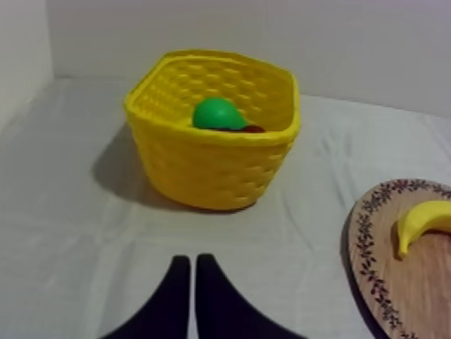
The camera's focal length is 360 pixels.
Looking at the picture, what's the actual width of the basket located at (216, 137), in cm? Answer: 17.2 centimetres
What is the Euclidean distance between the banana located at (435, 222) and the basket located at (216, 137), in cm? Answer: 28.7 centimetres
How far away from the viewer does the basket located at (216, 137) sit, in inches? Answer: 12.3 inches
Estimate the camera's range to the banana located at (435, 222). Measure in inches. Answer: 13.4 inches
